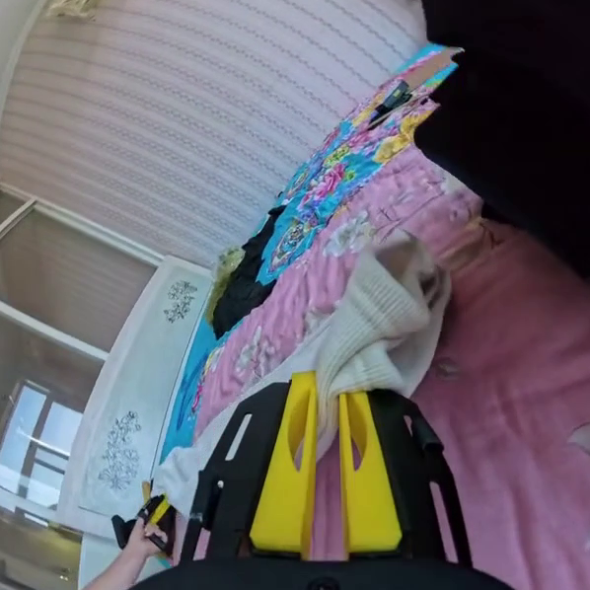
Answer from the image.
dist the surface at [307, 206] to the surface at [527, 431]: 102.9 cm
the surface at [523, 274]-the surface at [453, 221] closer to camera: the surface at [523, 274]
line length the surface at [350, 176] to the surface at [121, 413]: 155.9 cm
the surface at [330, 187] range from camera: 96.8 cm
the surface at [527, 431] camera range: 14.9 cm
